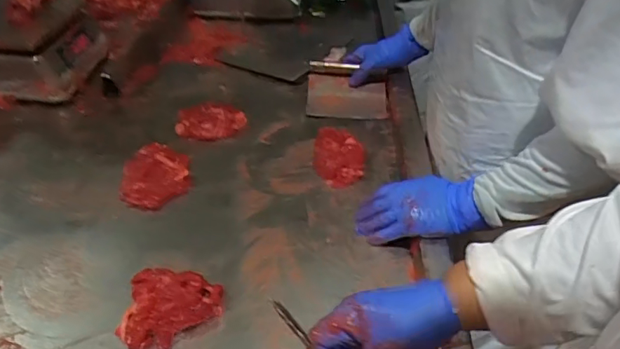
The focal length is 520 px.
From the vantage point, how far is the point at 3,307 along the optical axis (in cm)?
65.2

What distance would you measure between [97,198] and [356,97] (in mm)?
463

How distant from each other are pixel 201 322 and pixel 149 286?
0.258 ft

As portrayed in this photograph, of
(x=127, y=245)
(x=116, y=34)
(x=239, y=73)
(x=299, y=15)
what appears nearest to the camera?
(x=127, y=245)

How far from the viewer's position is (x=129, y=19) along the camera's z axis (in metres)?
1.266

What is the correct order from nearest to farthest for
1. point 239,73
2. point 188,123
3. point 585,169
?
1. point 585,169
2. point 188,123
3. point 239,73

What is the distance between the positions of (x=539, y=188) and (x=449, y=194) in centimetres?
12.4

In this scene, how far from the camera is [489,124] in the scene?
25.24 inches

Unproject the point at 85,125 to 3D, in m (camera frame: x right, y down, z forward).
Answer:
(-0.411, -0.089, 0.946)

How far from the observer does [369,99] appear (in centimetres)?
92.2

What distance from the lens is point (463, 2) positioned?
2.027 feet

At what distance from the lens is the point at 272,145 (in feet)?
2.803

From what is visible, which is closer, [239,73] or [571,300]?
[571,300]

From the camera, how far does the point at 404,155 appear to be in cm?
80.0

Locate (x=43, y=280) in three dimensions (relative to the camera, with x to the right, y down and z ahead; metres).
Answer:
(-0.352, 0.140, 0.680)

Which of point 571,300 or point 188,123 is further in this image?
point 188,123

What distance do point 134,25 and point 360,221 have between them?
2.754 feet

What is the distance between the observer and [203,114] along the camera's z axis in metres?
0.892

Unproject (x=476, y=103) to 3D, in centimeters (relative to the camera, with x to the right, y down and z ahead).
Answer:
(20.7, -8.8, 64.0)

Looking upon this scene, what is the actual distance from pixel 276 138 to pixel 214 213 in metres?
0.183

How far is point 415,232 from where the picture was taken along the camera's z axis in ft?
2.162

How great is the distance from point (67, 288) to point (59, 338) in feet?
0.238

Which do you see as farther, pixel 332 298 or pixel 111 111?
pixel 111 111
